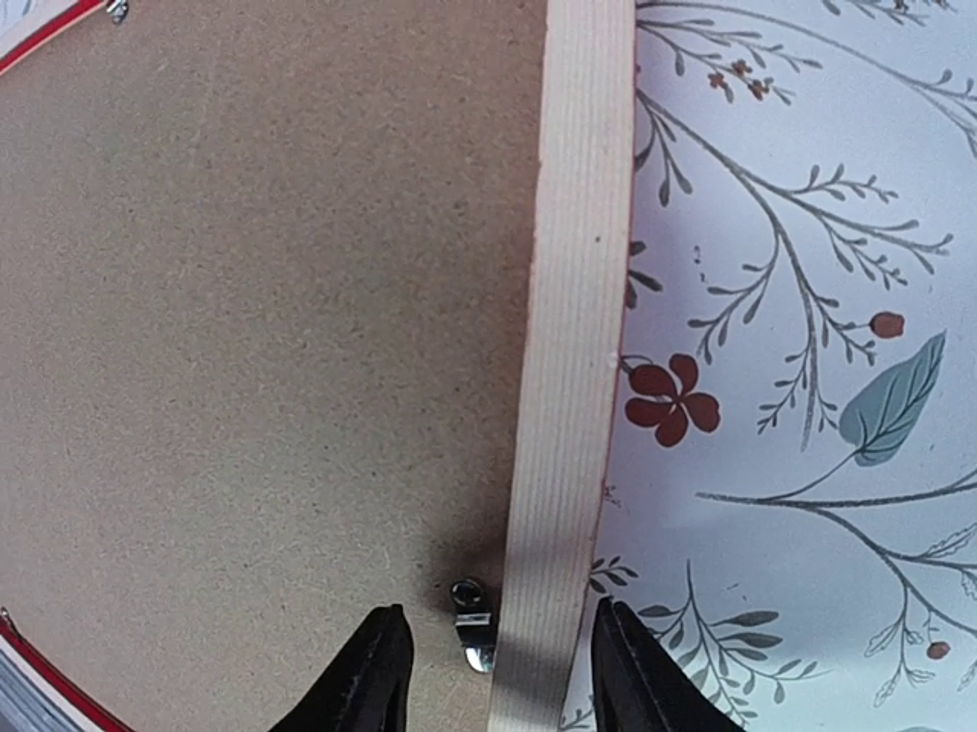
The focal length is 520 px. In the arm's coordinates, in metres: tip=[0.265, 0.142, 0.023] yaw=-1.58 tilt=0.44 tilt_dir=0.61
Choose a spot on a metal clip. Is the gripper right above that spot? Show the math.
Metal clip: at (477, 629)
Where the gripper would land: (501, 621)
Offset right in the picture ≈ -0.008 m
Offset up in the picture ≈ -0.007 m
Picture right, in the arm's axes = (cos(yaw), sin(yaw)) = (cos(-1.58), sin(-1.58)) = (-0.009, -1.000)
Picture up, in the arm's axes = (-sin(yaw), cos(yaw)) = (1.000, -0.009)
Move = offset right × picture right + offset up × picture up = -0.008 × (-0.009, -1.000) + (-0.007) × (1.000, -0.009) = (-0.007, 0.008) m
Goal = tip + move = (0.265, 0.142) + (-0.007, 0.008) = (0.258, 0.150) m
Distance to move = √((-0.007)² + 0.008²) = 0.011 m
Lined up (within 0.02 m)? 0.011 < 0.02, so yes
